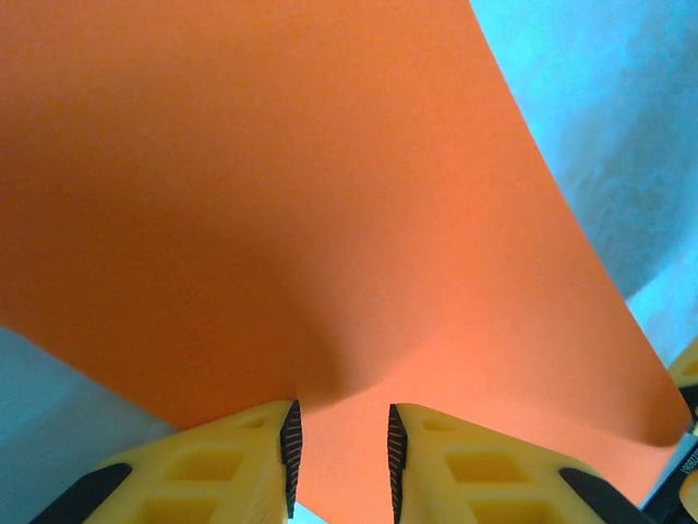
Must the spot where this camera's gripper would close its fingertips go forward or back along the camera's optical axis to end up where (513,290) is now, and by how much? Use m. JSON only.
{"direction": "forward", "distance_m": 0.034}

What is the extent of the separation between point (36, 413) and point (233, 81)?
59 mm

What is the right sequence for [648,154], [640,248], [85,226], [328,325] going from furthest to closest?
[640,248] → [648,154] → [328,325] → [85,226]

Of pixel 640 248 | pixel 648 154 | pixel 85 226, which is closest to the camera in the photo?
pixel 85 226

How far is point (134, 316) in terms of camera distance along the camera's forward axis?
6.8 centimetres

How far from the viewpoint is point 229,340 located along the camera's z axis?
3.10 inches

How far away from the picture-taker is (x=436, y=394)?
12.0 centimetres

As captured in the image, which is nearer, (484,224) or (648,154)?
(484,224)

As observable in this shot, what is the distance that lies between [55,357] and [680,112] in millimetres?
207

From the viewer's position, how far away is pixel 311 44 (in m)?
0.07

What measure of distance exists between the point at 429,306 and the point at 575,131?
0.229 ft

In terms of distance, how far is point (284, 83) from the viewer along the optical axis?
0.07 meters

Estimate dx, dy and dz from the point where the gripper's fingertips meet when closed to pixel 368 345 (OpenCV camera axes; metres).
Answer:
(0.005, -0.016, 0.005)

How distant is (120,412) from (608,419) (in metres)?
0.22

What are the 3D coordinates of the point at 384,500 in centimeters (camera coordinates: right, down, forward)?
(1.2, 6.6, 12.0)

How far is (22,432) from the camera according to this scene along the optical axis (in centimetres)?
6.5

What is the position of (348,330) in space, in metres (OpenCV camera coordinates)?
(0.001, 0.014, 0.094)

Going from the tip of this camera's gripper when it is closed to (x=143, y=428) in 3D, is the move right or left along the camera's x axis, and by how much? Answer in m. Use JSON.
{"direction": "left", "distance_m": 0.036}

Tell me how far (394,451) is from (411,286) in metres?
0.04

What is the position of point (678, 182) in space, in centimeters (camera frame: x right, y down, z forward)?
(14.0, -3.4, 17.7)

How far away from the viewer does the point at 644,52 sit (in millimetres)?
132

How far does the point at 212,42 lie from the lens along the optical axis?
0.06 meters

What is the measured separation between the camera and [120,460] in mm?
65

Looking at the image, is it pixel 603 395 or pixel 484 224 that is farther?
pixel 603 395

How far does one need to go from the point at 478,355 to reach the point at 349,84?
0.09 meters

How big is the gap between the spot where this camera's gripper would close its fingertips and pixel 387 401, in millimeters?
18

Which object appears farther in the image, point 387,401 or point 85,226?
point 387,401
